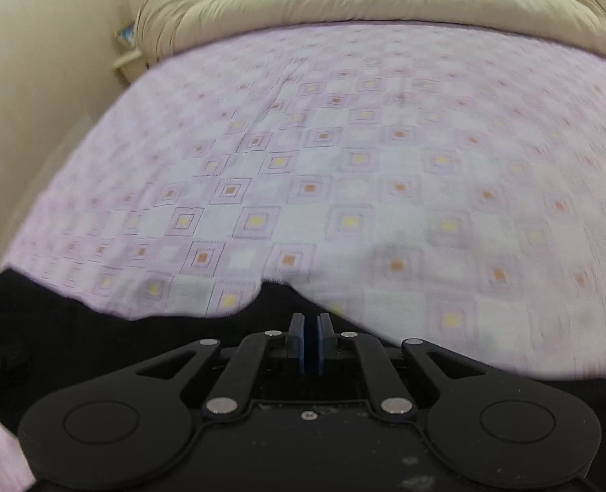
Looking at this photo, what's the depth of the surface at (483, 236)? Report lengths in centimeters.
21.0
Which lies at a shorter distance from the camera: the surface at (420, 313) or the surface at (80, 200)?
surface at (420, 313)
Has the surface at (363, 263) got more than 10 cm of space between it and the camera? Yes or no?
yes
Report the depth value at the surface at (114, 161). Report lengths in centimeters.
45.6
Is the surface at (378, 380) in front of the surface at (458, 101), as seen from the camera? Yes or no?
yes
